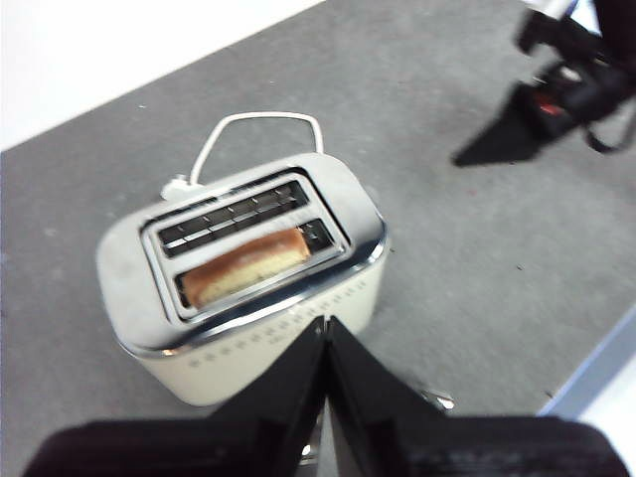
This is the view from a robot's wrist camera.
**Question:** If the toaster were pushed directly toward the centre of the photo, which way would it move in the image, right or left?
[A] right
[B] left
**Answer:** A

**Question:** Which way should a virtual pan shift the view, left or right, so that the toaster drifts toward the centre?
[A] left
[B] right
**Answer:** A

